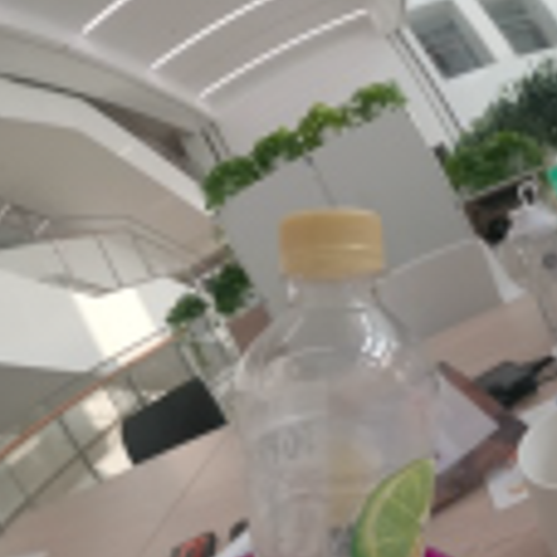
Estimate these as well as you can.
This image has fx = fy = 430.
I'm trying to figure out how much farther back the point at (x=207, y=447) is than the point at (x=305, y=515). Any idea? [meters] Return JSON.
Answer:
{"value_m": 0.94}
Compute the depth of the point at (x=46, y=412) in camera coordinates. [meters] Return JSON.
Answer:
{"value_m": 3.80}
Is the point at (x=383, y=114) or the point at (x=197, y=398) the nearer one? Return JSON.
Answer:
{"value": "point at (x=197, y=398)"}
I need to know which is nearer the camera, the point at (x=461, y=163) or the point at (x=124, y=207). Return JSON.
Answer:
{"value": "point at (x=461, y=163)"}
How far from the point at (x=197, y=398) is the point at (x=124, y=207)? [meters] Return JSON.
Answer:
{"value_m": 5.69}
